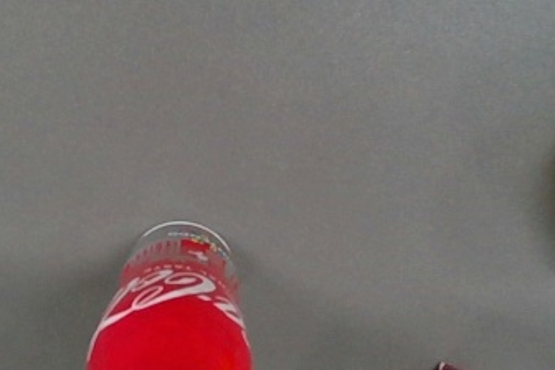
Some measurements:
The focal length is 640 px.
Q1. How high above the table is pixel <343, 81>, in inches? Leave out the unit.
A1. 0.0

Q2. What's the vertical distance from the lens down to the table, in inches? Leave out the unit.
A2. 11.7

